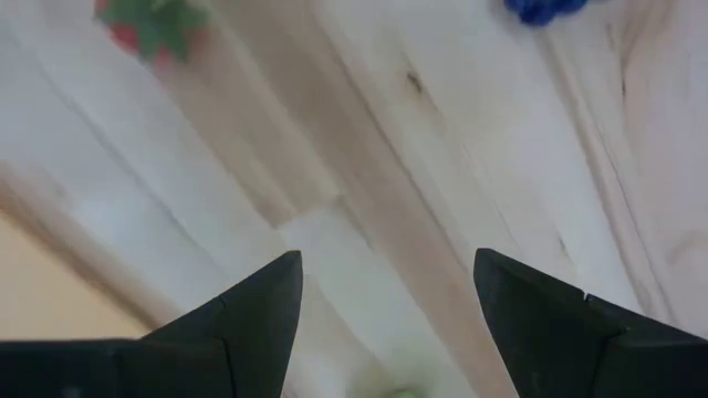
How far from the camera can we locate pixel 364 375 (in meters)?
0.239

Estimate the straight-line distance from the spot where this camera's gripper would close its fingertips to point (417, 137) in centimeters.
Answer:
8.3

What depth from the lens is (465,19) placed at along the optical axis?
152 millimetres

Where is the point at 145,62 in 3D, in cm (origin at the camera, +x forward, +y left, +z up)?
(16.6, 9.8, 6.5)

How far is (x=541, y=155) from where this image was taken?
0.174 meters

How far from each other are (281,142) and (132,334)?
0.154 meters

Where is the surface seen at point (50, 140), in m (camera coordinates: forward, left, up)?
(0.184, 0.158, 0.031)

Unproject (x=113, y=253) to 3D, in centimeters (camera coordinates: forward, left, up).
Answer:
(21.0, 14.3, -3.1)

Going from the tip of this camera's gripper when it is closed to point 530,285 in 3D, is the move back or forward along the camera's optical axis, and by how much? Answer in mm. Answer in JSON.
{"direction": "back", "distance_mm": 31}

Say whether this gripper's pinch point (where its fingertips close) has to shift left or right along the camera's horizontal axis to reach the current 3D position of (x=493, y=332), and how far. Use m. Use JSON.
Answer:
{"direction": "right", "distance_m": 0.026}

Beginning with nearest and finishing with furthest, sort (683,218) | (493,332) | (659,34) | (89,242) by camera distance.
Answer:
(493,332)
(659,34)
(683,218)
(89,242)

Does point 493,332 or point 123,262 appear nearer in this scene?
point 493,332

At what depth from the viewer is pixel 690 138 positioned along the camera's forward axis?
0.167 m

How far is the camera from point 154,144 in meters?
0.182

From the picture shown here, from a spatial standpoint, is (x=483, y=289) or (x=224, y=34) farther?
(x=224, y=34)

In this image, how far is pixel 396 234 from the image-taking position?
0.641 ft

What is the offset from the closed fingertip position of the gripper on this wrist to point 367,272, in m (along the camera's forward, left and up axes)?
(0.097, 0.004, -0.022)

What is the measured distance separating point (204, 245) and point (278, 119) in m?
0.087

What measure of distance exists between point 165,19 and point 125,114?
2.45 inches

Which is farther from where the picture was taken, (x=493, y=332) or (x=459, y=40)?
(x=459, y=40)

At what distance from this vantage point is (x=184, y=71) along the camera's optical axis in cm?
16.7

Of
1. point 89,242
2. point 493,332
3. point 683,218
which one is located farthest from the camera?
point 89,242

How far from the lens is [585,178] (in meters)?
0.178

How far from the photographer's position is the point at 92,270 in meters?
0.214

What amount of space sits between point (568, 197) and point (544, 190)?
0.043 ft

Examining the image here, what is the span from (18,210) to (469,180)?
24.4cm

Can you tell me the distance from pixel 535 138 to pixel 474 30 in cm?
5.9
